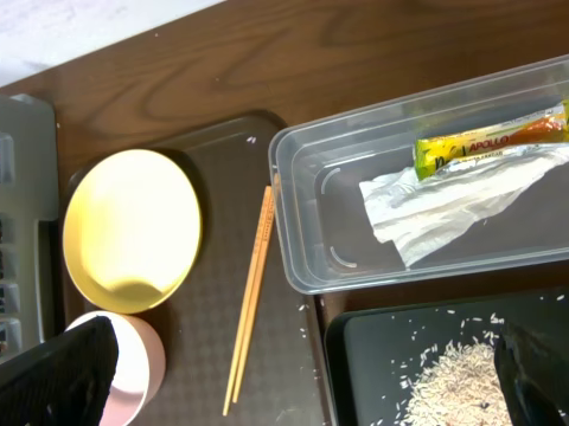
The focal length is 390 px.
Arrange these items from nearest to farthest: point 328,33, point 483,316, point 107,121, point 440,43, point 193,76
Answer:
point 483,316 → point 440,43 → point 328,33 → point 193,76 → point 107,121

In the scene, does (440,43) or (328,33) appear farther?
(328,33)

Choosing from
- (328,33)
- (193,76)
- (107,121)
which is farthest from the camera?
(107,121)

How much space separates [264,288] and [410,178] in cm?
18.3

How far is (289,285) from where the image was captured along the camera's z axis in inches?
15.47

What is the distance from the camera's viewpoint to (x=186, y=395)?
414 mm

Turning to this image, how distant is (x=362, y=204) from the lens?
378 mm

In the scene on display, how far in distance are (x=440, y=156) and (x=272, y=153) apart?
0.497 feet

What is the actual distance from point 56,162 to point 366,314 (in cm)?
44.0

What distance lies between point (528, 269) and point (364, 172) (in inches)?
6.71

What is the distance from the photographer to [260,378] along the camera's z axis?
0.390 metres

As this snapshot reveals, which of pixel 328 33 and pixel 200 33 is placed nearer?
pixel 328 33

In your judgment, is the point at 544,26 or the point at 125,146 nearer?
the point at 544,26

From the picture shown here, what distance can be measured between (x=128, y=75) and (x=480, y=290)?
0.479 metres

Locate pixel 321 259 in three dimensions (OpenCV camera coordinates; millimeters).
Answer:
(38, 46, 382)

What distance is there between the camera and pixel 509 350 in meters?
0.089

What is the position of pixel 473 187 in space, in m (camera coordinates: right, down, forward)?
(0.166, -0.022, 0.329)

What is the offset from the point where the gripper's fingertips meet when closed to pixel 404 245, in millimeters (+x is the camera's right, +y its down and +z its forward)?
(106, -5, 252)

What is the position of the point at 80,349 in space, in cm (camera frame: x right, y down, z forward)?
(-4.3, 2.9, 8.3)

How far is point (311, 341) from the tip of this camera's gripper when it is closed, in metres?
0.299

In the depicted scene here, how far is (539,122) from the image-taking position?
12.09 inches

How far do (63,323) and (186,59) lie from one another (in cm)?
35.5

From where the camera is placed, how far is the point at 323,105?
0.409 m

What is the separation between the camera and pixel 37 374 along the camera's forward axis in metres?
0.071

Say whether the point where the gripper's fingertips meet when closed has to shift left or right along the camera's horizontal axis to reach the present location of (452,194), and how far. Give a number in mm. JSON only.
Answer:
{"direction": "right", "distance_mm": 145}

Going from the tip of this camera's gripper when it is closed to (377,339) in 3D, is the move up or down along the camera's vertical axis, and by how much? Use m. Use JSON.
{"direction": "down", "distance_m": 0.085}

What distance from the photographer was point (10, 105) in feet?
1.557
